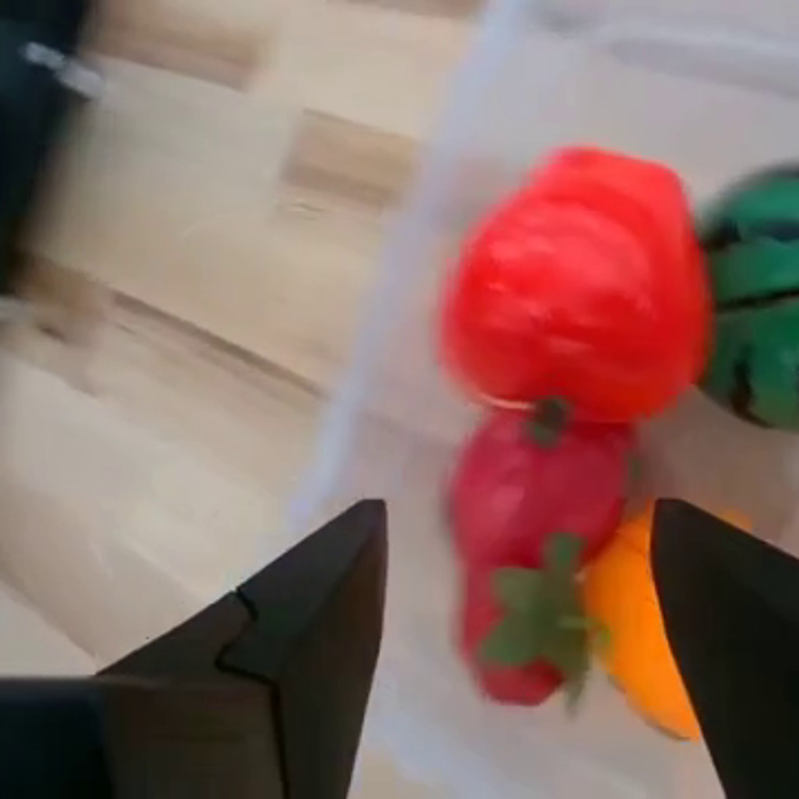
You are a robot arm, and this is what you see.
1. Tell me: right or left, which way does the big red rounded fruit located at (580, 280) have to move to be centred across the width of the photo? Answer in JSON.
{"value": "left"}
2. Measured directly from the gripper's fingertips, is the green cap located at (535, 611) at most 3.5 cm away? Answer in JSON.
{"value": false}
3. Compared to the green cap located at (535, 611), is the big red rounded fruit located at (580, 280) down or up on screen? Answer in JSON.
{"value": "up"}
